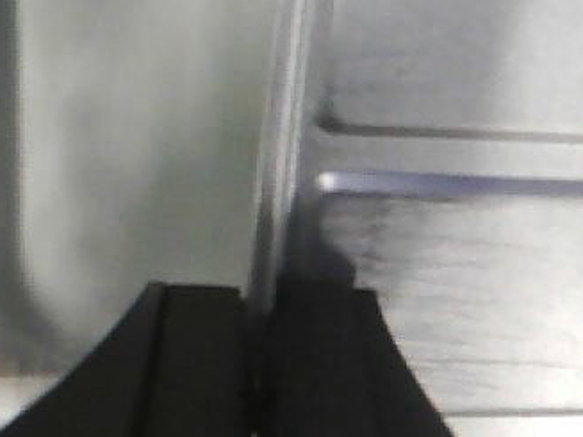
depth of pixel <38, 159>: 22.0 cm
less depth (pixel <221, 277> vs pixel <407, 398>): pixel <407, 398>
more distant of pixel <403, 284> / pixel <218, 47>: pixel <218, 47>
